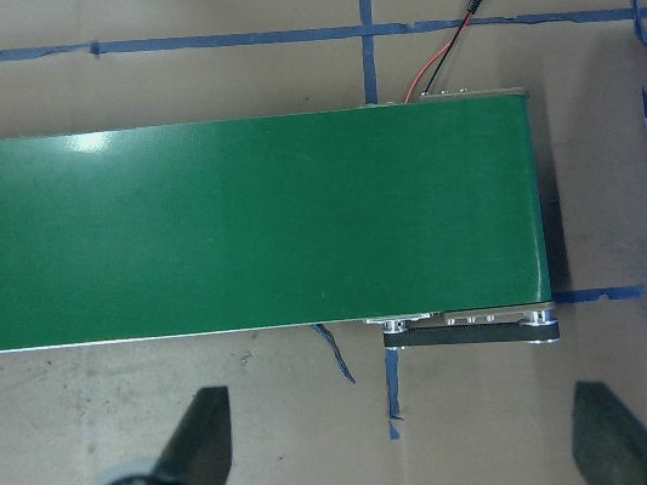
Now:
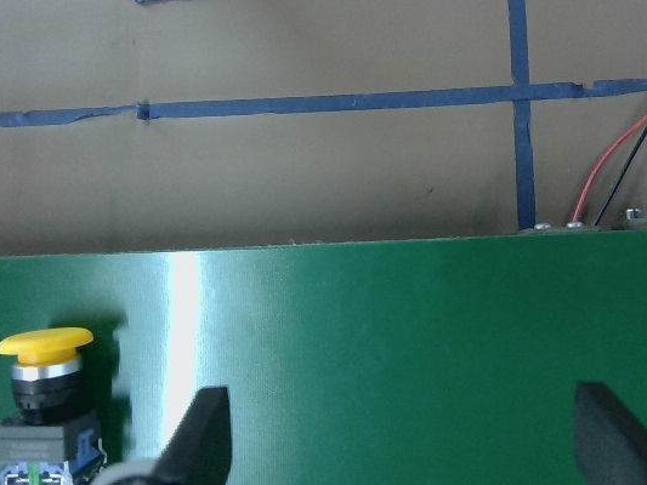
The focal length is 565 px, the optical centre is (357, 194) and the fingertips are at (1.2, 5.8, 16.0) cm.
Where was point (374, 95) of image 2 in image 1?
[265, 33]
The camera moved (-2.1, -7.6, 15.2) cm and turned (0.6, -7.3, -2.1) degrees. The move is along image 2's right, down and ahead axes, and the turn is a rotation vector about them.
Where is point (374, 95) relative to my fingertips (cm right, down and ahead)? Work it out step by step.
Same point in image 1: (265, 33)
Lens distortion: small
With the camera's turn undone = (265, 33) rotated by (-0.6, 7.3, 2.1) degrees = (344, 39)
Disparity in y = 39 − 95 = -56 px
Pixels from centre = 39 − 194 = -155 px
Depth = (focal length × move down − pixels from centre × move ahead) ÷ disparity = (565 × (-7.6) − (-155) × 15.2) ÷ (-56) = (-4294 − (-2356)) ÷ (-56) = -1938 ÷ (-56) = 34.6 cm
Right of the camera = (x − centre x) × depth ÷ focal length = (374 − 357) × 34.6 ÷ 565 = 1.0 cm
Down from the camera = (y − centre y) × depth ÷ focal length = (95 − 194) × 34.6 ÷ 565 = -6.1 cm
Offset = (right, down, depth) − fingertips = (1.0, -6.1, 34.6) − (1.2, 5.8, 16.0) = (-0.2, -11.9, 18.6) cm
Between the fingers? no
